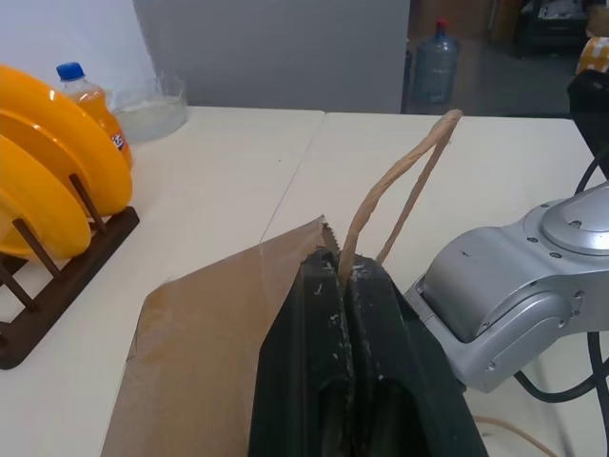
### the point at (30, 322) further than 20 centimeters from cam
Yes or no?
yes

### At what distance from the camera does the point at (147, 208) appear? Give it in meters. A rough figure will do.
Looks like 0.50 meters.

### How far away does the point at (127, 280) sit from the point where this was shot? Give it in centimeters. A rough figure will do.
Depth: 40 centimeters.

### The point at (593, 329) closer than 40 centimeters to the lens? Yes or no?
yes

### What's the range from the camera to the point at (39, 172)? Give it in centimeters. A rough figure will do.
Roughly 31 centimeters from the viewpoint.

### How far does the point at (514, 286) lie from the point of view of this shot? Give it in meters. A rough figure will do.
It's about 0.17 meters away.

